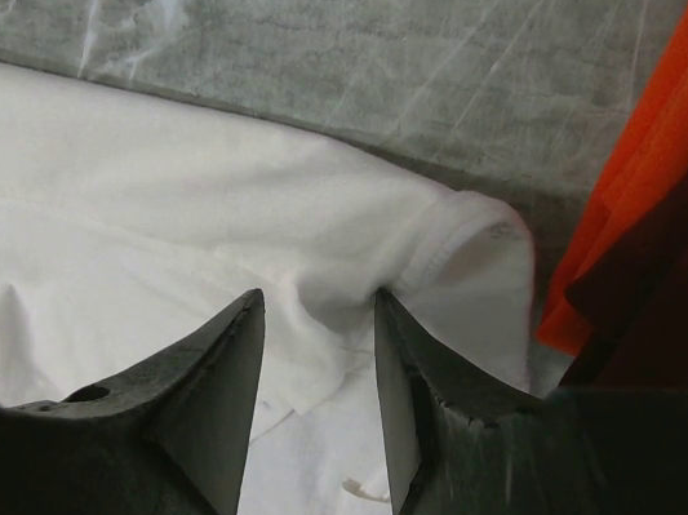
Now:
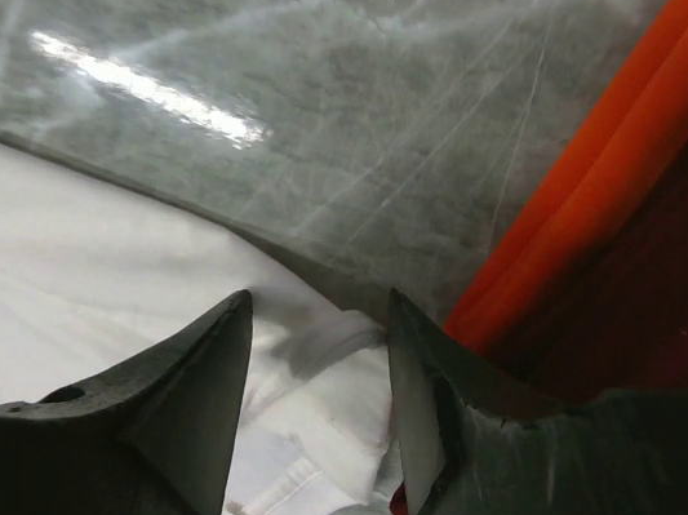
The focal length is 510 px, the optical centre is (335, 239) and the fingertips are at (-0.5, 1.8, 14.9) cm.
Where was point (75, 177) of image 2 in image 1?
[168, 107]
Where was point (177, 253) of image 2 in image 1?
[274, 164]
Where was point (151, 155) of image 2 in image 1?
[238, 67]
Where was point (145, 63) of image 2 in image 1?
out of view
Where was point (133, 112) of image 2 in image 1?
[217, 23]
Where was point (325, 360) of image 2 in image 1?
[439, 256]
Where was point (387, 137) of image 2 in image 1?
out of view
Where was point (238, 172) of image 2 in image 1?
[326, 66]
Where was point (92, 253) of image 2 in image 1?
[189, 183]
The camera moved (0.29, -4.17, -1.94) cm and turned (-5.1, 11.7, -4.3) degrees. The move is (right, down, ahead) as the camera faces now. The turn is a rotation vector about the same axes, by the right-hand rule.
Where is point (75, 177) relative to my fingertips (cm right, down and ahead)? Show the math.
Match in image 1: (168, 107)
Lens distortion: small
With the camera's turn undone = (168, 107) rotated by (5.1, -11.7, 4.3) degrees = (49, 24)
Parallax in y = 24 - 177 = -153 px
Pixels from centre = 24 - 239 = -215 px
Depth = (focal length · move down - pixels from centre · move ahead) / parallax = (510 · (-4.17) - (-215) · (-1.94)) / (-153) = (-2126.7 - 417.1) / (-153) = -2543.8 / (-153) = 16.6 cm
Right of the camera = (x - centre x) · depth / focal length = (75 - 335) · 16.6 / 510 = -8.5 cm
Down from the camera = (y - centre y) · depth / focal length = (177 - 239) · 16.6 / 510 = -2.0 cm
From the fingertips = (right, down, depth) - fingertips = (-8.5, -2.0, 16.6) - (-0.5, 1.8, 14.9) = (-8.0, -3.8, 1.7) cm
Between the fingers? no
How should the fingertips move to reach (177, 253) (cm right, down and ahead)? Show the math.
Match in image 1: (274, 164)
Lens distortion: small
With the camera's turn undone = (274, 164) rotated by (5.1, -11.7, 4.3) degrees = (170, 103)
Parallax in y = 103 - 253 = -150 px
Pixels from centre = 103 - 239 = -136 px
Depth = (focal length · move down - pixels from centre · move ahead) / parallax = (510 · (-4.17) - (-136) · (-1.94)) / (-150) = (-2126.7 - 263.84) / (-150) = -2390.54 / (-150) = 15.9 cm
Right of the camera = (x - centre x) · depth / focal length = (177 - 335) · 15.9 / 510 = -4.9 cm
Down from the camera = (y - centre y) · depth / focal length = (253 - 239) · 15.9 / 510 = 0.4 cm
From the fingertips = (right, down, depth) - fingertips = (-4.9, 0.4, 15.9) - (-0.5, 1.8, 14.9) = (-4.4, -1.4, 1.0) cm
Between the fingers? no
